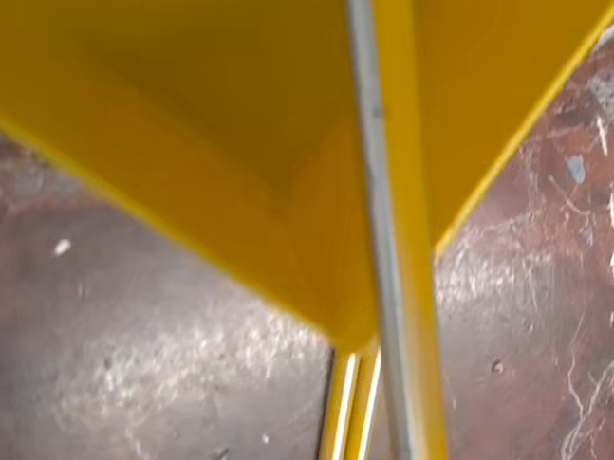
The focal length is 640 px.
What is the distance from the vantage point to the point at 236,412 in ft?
0.586

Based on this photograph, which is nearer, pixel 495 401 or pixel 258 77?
pixel 258 77

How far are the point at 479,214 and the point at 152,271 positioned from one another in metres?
0.086

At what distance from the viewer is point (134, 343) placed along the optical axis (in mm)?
167

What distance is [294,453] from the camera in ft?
0.613

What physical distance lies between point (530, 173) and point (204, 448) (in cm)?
11.6

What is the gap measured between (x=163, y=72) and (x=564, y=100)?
10.3 cm

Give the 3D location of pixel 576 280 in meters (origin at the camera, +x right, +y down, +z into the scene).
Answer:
(0.086, 0.015, 0.190)

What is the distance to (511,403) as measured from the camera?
20.0 cm

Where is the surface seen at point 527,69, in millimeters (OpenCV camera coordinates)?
(36, -24, 100)

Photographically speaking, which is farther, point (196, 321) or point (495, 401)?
point (495, 401)

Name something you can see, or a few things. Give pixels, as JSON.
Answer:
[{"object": "yellow pencil", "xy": [380, 138]}]

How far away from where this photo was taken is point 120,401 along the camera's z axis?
0.171 m

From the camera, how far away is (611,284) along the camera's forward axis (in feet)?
0.634

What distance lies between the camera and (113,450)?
174mm

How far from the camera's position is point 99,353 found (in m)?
0.166

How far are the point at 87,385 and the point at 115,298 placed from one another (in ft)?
0.074
